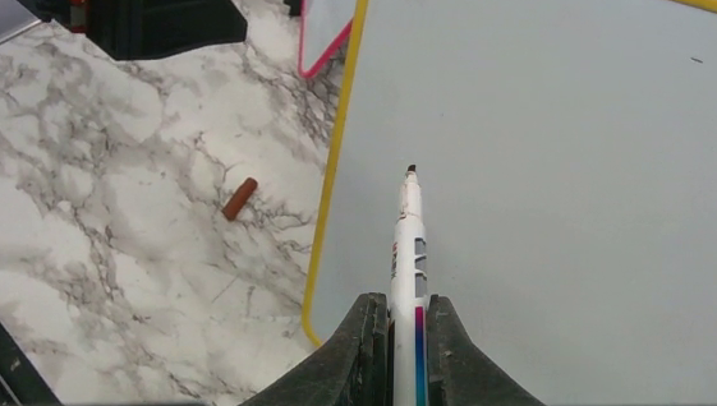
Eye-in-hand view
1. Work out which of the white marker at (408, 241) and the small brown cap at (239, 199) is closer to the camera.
white marker
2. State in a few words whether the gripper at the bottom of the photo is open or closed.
Closed around an object
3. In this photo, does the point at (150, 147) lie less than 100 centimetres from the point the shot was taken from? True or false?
true
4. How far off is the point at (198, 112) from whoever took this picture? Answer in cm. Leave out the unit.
56.2
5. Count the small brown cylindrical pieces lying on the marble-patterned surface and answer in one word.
One
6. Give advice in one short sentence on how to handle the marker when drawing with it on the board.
Keep a firm grip on the barrel and press the tip lightly against the board.
